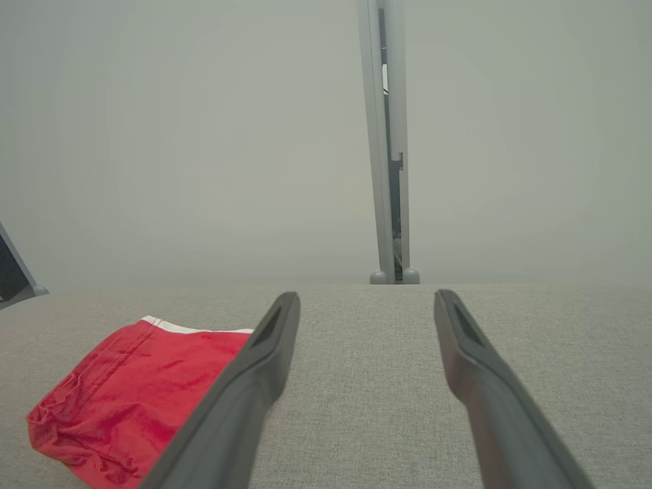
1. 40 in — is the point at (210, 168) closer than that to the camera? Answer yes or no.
yes
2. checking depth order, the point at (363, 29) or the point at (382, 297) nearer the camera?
That's the point at (382, 297).
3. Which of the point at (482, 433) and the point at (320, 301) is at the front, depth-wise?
The point at (482, 433) is closest.
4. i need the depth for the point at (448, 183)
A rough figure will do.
The camera is 27 in from the point at (448, 183).
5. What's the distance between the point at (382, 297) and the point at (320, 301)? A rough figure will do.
Best guess: 3 in.
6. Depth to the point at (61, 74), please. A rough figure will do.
Around 29 in.
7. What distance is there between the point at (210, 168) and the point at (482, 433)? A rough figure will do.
Looks like 31 in.
